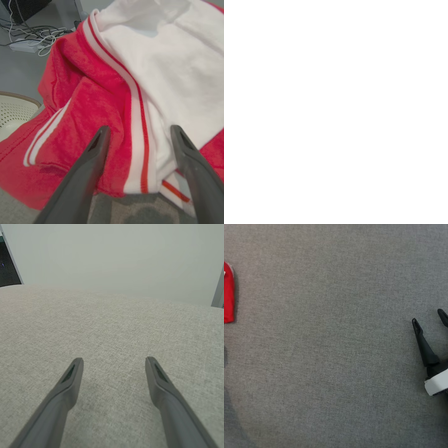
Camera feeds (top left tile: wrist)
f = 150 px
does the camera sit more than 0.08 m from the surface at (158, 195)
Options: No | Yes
Yes
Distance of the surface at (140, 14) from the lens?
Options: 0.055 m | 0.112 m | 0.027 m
0.112 m
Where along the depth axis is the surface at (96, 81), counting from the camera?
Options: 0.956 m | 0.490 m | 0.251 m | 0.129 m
0.129 m
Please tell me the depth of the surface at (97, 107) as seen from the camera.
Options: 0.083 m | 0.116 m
0.116 m
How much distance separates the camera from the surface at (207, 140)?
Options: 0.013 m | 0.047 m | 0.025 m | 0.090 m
0.090 m
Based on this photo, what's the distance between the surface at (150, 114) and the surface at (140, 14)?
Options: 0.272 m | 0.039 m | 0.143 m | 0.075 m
0.075 m
